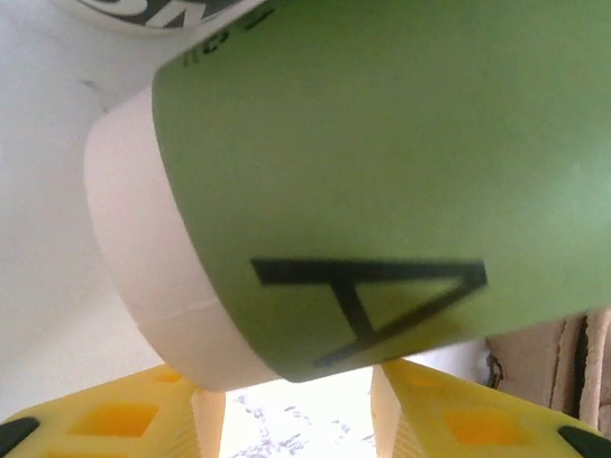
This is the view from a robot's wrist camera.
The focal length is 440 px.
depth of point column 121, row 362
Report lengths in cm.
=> 10.9 cm
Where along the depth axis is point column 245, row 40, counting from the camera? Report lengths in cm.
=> 5.9 cm
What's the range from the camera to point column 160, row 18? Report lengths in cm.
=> 10.2 cm
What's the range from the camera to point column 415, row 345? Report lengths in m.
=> 0.064 m
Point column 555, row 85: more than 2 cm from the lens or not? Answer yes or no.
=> yes
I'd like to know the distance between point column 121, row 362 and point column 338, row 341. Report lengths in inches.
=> 2.8 in
